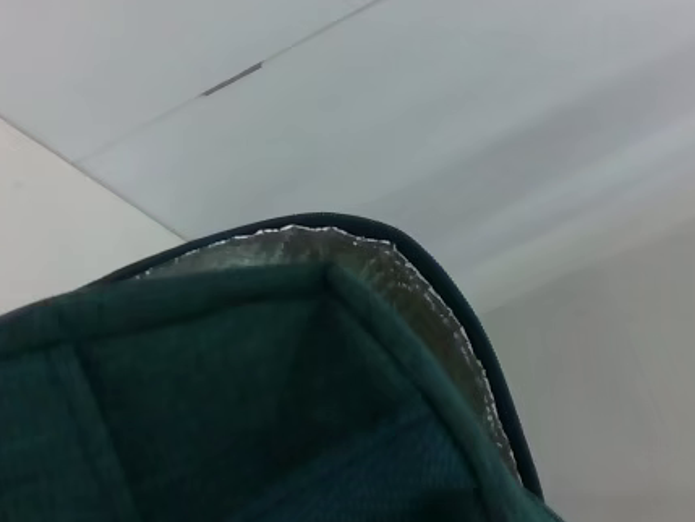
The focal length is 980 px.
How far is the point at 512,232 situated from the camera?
4.180 feet

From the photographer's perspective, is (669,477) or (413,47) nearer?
(413,47)

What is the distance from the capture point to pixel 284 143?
757 mm

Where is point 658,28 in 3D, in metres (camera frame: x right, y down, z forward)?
(0.259, -0.193, 0.853)

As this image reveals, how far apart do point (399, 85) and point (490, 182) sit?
321 mm

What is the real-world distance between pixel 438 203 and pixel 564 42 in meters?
0.278

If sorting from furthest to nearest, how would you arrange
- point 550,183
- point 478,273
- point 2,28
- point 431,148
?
point 478,273, point 550,183, point 431,148, point 2,28

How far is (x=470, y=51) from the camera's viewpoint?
2.442 ft

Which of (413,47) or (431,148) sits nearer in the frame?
(413,47)

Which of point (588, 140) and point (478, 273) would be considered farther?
point (478, 273)

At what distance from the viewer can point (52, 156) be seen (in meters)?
0.634

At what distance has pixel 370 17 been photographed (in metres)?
0.641

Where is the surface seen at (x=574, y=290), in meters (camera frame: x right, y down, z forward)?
(0.392, 0.053, 1.729)

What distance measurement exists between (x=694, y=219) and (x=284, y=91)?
1.204m

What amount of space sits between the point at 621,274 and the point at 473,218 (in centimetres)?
66.8

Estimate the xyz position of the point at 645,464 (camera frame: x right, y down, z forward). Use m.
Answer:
(0.503, 0.346, 1.687)

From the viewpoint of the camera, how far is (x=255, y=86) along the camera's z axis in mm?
662

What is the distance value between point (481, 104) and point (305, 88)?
21.1 cm

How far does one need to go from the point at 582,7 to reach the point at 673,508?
1.159 metres

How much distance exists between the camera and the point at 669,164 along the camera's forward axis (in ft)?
4.195

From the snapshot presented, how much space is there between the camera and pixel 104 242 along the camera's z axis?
66.1 cm

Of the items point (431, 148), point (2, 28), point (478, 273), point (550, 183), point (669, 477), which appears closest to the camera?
point (2, 28)

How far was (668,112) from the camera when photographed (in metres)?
1.077
